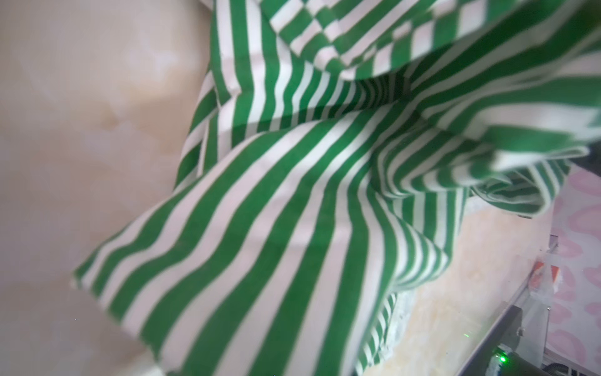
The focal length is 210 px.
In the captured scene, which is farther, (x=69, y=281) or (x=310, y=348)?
(x=69, y=281)

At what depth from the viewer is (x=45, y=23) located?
0.197 feet

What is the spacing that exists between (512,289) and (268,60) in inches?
17.78

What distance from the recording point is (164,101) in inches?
2.97

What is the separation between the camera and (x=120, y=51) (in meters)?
0.068

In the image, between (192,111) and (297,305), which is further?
(192,111)

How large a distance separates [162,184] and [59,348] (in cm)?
6.2

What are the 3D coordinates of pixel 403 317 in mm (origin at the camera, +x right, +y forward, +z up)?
(89, 172, -100)

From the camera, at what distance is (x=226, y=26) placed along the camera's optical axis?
0.070m

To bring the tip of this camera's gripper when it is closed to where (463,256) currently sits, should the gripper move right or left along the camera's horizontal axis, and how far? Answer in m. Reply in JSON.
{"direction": "right", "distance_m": 0.177}

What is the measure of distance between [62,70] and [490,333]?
458 millimetres

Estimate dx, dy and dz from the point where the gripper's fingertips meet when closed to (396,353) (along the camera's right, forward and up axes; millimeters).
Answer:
(88, 86, -82)

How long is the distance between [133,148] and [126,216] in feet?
0.075

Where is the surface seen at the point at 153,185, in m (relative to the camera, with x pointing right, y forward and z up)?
(-0.052, 0.078, 0.001)

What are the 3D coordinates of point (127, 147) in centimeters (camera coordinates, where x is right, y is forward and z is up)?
(-5.8, 7.3, 1.3)

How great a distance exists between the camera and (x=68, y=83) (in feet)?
0.210

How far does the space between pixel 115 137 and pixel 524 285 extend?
0.535 meters

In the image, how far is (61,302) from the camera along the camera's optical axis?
0.232 feet

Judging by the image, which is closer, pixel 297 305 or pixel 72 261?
pixel 297 305

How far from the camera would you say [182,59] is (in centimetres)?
7.5

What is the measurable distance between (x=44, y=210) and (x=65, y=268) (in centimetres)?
1.9

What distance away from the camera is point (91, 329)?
0.076m

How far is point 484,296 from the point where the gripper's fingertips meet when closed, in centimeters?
30.3

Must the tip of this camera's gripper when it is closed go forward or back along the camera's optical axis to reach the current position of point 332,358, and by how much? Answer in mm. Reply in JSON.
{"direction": "back", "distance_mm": 53}

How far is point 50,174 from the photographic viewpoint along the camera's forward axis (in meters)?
0.065
